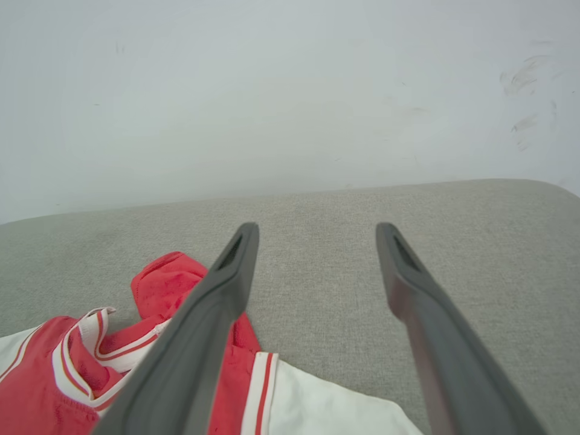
Q: Need to know if point <519, 154> is further from the camera than point <250, 204>. (Y/N)
A: Y
Q: need distance point <124, 93> to point <557, 342>
Answer in millimetres.
A: ~762 mm
Q: the depth at point <519, 171>, in millimetres?
A: ~573 mm
Q: So how far away from us is point <155, 123> in this picture, in millimetres?
A: ~636 mm
Q: what is distance of point <124, 93> to the camera
Answer in millimetres.
A: ~610 mm
Q: Can you tell how much farther the camera is from point <380, 39> than from point <557, 342>, in millimetres?
A: ~279 mm
